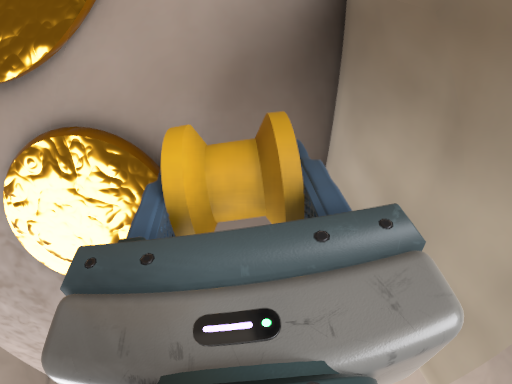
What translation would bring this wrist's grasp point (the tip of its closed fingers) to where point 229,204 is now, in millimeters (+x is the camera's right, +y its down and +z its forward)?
(1, 25, -31)

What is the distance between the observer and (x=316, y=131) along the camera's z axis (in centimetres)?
23.4

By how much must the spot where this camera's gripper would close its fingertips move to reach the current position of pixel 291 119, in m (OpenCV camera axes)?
(0.044, -0.043, 0.058)

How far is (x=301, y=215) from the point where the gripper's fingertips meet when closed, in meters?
0.06

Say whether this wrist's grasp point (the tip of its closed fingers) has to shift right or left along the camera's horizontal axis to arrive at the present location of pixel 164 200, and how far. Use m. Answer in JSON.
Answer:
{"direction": "left", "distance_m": 0.028}

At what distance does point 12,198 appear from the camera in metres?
0.17

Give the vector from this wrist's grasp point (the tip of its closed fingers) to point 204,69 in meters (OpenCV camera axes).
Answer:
(-0.023, -0.070, 0.014)

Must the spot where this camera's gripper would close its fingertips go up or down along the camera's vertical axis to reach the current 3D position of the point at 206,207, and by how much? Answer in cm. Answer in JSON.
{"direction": "down", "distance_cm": 2.7}

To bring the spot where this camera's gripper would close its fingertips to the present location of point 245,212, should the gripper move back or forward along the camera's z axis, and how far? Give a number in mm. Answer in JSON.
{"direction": "back", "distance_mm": 26}

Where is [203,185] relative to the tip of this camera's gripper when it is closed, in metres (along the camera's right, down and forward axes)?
(-0.011, 0.016, -0.037)

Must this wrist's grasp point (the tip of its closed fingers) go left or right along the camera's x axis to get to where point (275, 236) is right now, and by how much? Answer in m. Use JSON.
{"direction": "right", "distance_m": 0.019}

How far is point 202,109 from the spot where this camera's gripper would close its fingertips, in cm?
6.1

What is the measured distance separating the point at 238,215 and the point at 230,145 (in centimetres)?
3.7

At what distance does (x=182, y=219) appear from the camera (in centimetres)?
11.8

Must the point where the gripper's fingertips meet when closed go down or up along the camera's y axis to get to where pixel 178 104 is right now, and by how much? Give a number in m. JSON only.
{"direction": "up", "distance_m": 0.046}

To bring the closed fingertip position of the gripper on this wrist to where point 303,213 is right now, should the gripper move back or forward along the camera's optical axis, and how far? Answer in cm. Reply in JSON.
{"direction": "back", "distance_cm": 4.0}

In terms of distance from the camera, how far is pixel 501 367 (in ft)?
4.79

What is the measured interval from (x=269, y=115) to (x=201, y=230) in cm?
6.7

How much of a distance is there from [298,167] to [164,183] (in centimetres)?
6.0

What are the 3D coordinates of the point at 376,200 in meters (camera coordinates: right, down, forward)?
(0.089, 0.006, 0.184)
